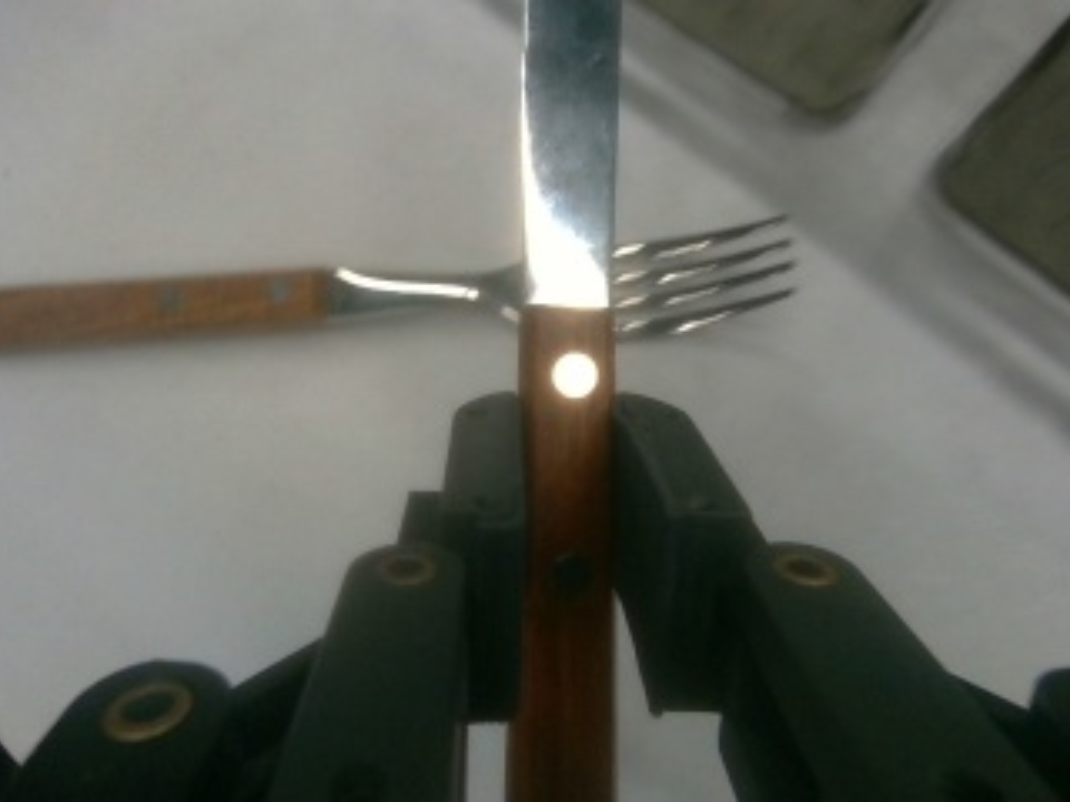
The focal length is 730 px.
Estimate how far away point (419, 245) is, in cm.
18.3
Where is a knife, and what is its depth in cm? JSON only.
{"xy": [563, 726], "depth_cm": 8.4}
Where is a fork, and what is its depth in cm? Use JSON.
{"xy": [690, 279], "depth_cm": 17.4}
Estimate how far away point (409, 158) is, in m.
0.188
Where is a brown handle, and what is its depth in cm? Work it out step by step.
Pixel: (41, 315)
Opposite edges: (133, 282), (137, 336)
Apparent size = sqrt((137 - 133)^2 + (336 - 282)^2) = 54 px
Physical size ≈ 1.3 cm
Depth = focal length * physical size / apparent size = 730 * 1.3 / 54 = 17.6 cm
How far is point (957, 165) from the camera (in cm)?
16.1
